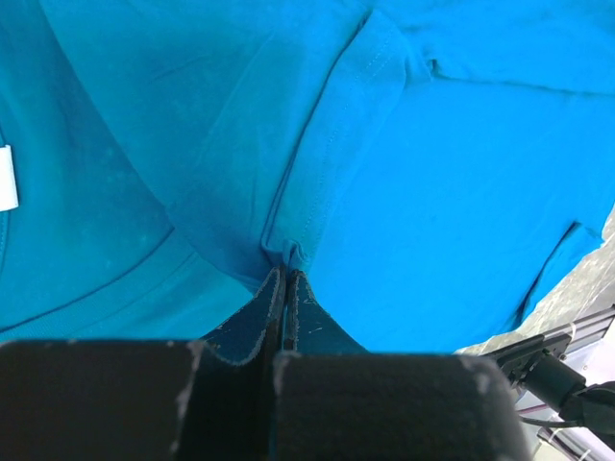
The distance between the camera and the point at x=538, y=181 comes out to 35.8 centimetres.
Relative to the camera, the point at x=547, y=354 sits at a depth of 54.7 centimetres.
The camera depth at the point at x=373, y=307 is 30.9 centimetres.
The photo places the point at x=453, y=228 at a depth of 31.9 centimetres.
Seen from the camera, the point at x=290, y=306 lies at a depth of 10.4 centimetres.
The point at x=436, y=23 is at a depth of 22.1 centimetres.
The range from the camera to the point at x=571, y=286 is 52.8 centimetres.
